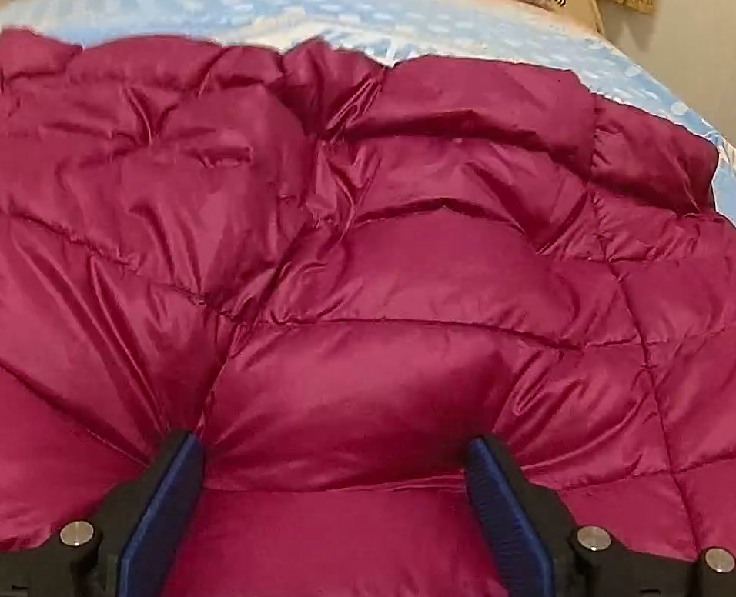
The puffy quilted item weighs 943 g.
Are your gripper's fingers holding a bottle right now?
No, there is no bottle between the fingers.

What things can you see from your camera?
I can see a puffy magenta quilted item, a light blue and white patterned surface under it, part of a wall, and my two gripper fingers.

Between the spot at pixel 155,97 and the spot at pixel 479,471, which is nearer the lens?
the spot at pixel 479,471

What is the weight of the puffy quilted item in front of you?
943 g

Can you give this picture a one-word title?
Quilted

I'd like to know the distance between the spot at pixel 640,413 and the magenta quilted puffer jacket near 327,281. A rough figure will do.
~10 centimeters

